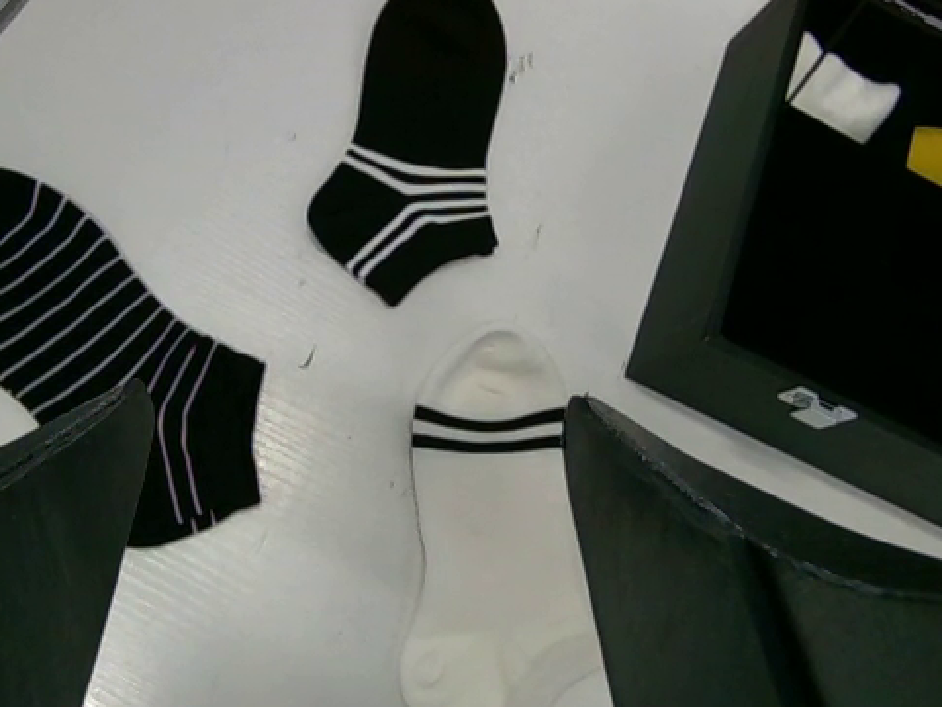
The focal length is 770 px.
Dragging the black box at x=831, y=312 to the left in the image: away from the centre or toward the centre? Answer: toward the centre
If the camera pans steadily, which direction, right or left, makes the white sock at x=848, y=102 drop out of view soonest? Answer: left
